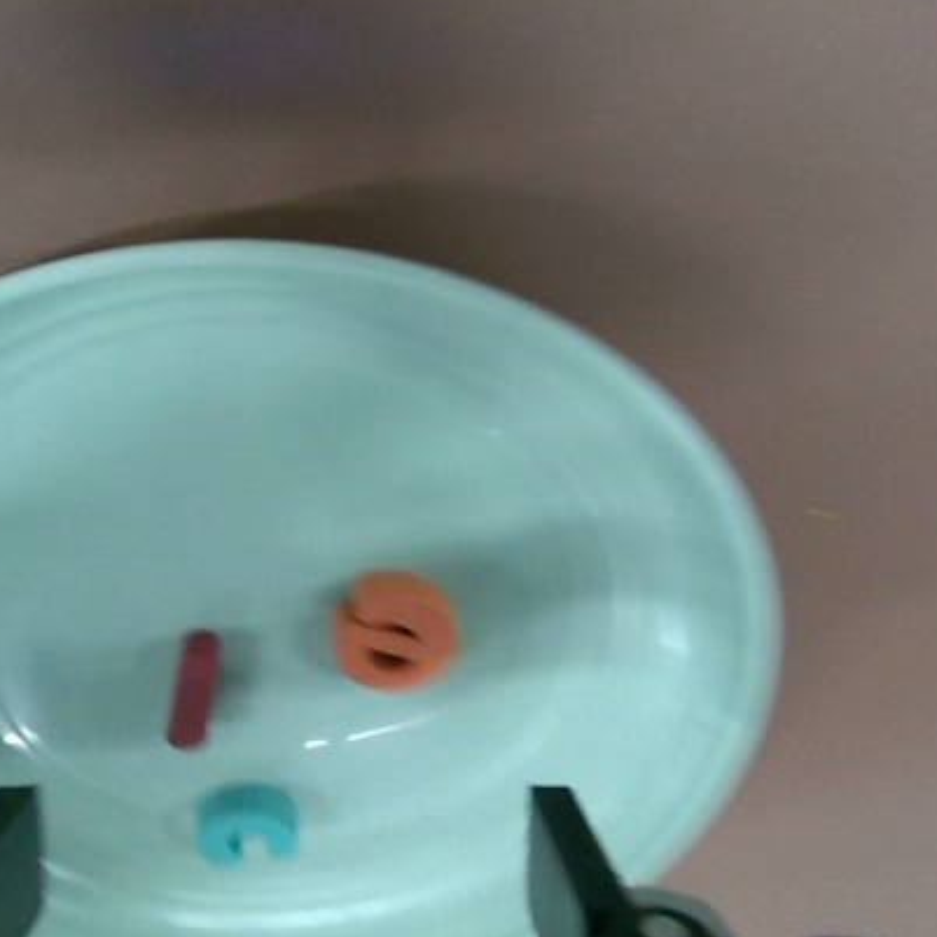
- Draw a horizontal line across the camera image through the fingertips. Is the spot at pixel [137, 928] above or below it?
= below
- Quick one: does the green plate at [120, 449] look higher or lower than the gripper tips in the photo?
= higher
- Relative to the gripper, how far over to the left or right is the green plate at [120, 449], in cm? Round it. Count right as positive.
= -3
